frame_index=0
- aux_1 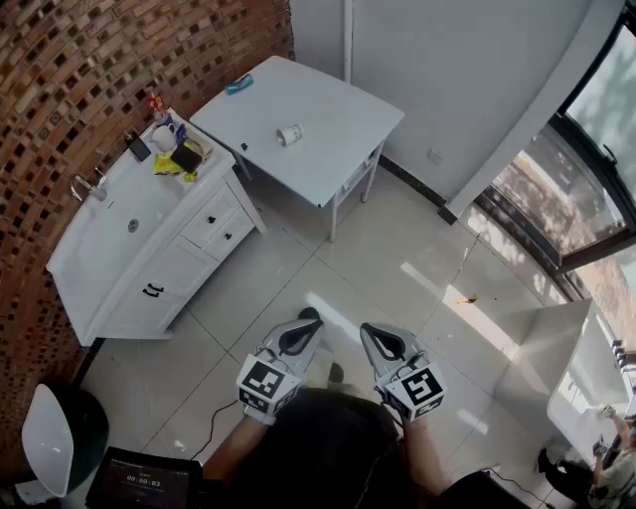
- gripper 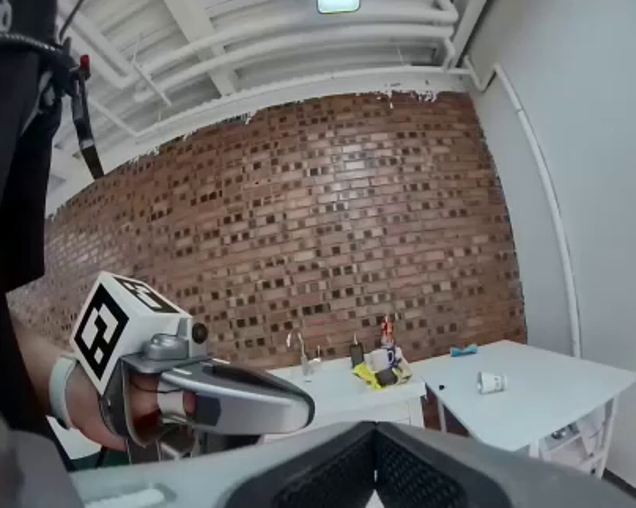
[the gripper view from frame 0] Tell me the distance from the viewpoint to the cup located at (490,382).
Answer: About 53.7 cm
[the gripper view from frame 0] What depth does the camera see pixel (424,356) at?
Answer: About 114.2 cm
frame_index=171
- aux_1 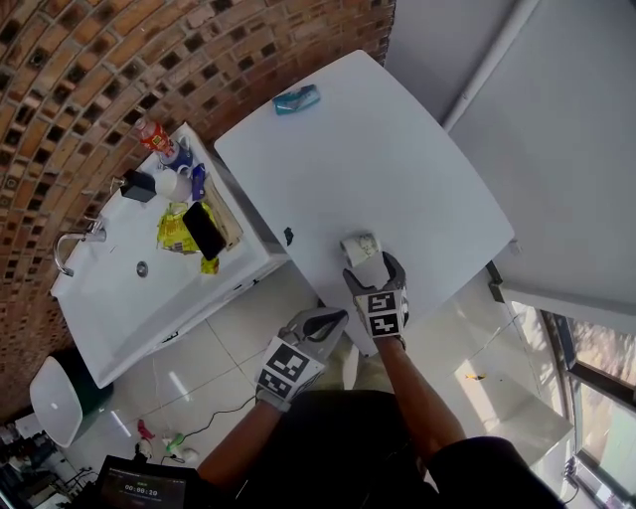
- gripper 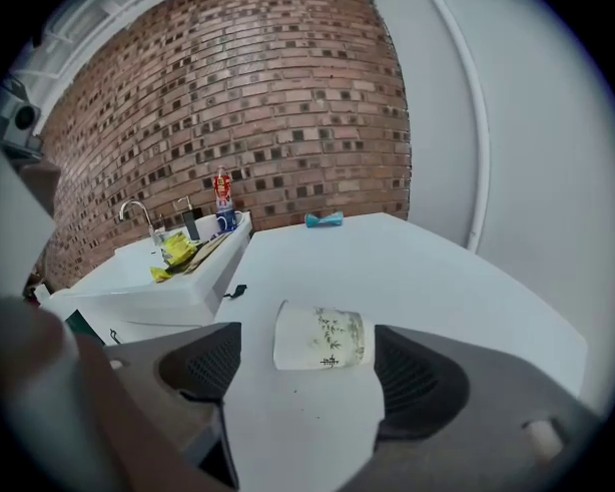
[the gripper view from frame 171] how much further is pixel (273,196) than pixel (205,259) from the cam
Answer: About 33.9 cm
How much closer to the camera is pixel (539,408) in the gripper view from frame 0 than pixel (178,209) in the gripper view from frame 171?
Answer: 23.5 cm
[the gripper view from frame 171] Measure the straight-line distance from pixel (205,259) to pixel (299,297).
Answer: About 24.2 cm
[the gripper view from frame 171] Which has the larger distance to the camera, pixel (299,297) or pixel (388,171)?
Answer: Pixel (388,171)
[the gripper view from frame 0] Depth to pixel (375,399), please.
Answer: About 70.4 cm
